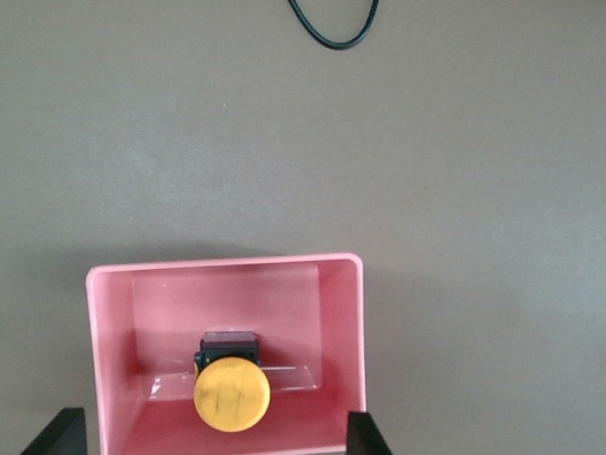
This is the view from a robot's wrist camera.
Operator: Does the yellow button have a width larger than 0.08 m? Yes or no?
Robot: No.
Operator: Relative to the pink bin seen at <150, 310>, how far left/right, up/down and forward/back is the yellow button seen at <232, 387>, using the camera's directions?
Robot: 0.058 m to the right / 0.030 m down / 0.077 m back.
